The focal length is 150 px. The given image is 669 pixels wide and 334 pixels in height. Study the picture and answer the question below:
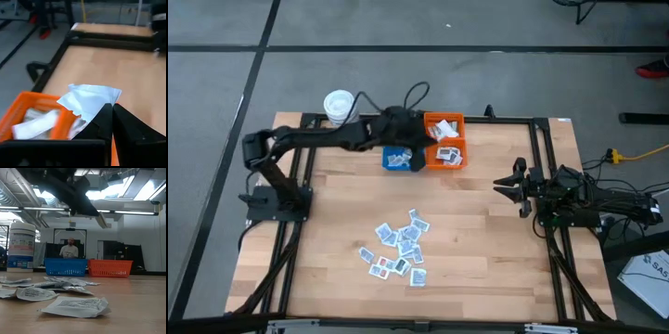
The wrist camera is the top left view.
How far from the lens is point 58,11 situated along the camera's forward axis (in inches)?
94.61

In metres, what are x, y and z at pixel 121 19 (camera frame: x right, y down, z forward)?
(0.579, -0.961, 2.217)

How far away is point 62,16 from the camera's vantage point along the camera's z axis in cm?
263.8

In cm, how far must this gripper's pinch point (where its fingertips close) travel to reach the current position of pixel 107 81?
31.4

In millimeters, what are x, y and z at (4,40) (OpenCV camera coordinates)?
(-1153, -634, 2345)

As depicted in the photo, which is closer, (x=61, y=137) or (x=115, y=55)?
(x=61, y=137)

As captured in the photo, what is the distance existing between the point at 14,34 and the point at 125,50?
94.09 inches

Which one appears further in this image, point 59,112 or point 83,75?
point 83,75

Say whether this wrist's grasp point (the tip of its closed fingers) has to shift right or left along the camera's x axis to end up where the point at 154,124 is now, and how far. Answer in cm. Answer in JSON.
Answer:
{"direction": "right", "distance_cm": 13.5}

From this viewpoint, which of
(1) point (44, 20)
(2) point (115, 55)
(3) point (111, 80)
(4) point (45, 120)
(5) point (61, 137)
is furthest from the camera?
(1) point (44, 20)

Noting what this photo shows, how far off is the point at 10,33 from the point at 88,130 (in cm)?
278.8

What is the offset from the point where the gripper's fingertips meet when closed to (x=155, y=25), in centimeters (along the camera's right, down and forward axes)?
(13.2, -14.2, 19.6)

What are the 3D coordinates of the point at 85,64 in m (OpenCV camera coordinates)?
(0.009, -0.058, 0.478)

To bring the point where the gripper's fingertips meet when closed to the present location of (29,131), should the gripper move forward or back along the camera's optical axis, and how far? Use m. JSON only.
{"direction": "forward", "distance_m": 0.208}

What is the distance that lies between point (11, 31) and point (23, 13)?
69.1 cm

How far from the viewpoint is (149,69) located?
432 millimetres

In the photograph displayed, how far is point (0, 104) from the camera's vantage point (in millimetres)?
1504

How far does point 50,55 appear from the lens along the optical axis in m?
1.978

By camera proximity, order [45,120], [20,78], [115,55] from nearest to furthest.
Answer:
[45,120] < [115,55] < [20,78]

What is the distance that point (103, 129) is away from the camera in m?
0.065

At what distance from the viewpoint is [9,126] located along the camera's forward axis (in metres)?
0.318

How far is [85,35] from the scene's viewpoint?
1.876 feet

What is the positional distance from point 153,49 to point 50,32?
7.049 feet

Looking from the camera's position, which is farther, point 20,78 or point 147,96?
point 20,78

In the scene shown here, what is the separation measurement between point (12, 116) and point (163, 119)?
32.7cm

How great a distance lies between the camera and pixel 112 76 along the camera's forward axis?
1.408 ft

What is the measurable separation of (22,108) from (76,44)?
1.011 ft
